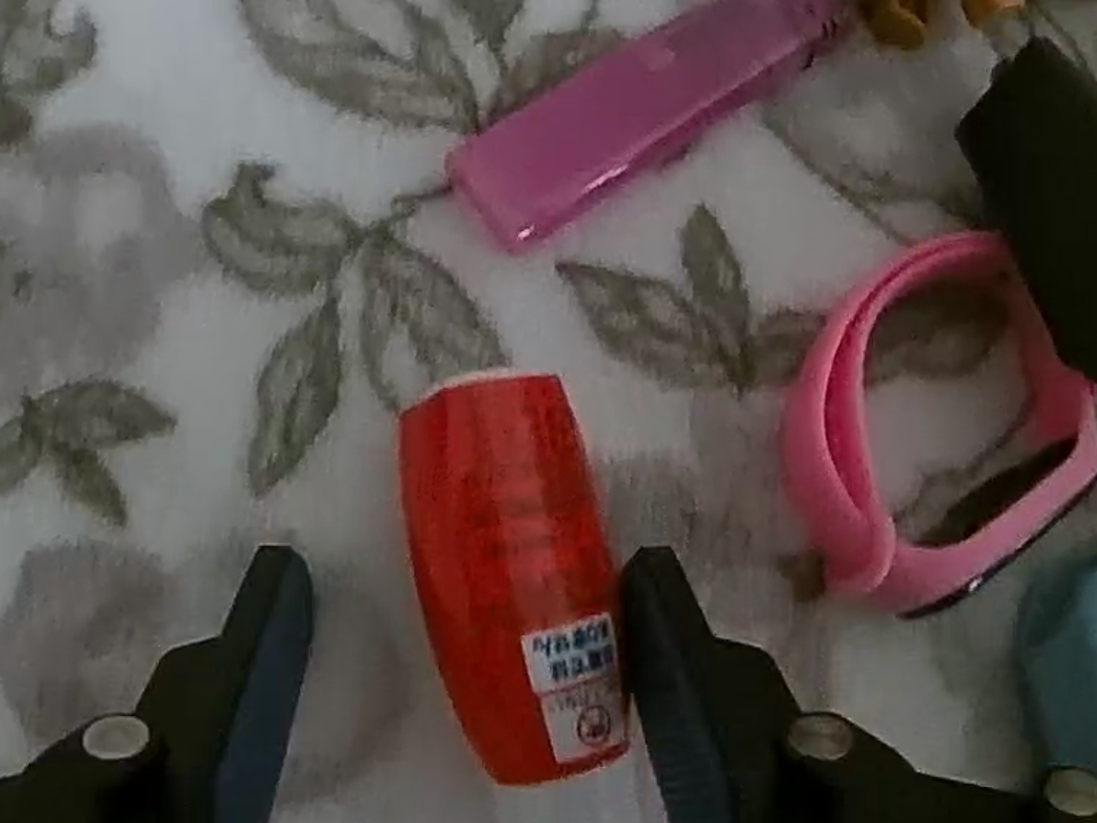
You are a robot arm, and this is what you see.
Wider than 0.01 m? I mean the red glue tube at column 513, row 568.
Yes
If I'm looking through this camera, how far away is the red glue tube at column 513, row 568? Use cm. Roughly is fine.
About 11 cm from the camera.
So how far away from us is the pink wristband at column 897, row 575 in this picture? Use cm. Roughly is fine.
The depth is 11 cm.
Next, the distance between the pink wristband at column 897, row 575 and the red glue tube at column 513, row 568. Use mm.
I get 53 mm.
